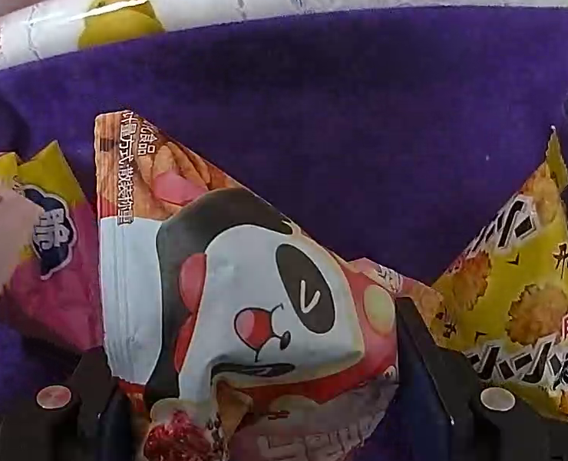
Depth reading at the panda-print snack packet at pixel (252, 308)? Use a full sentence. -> By my estimate, the panda-print snack packet at pixel (252, 308) is 7.6 cm from the camera.
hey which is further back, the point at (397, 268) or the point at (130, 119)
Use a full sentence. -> From the camera's viewpoint, the farther of the point at (397, 268) and the point at (130, 119) is the point at (397, 268).
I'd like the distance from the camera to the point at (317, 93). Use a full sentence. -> The point at (317, 93) appears at a camera distance of 21.2 cm.
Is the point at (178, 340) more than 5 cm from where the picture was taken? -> Yes
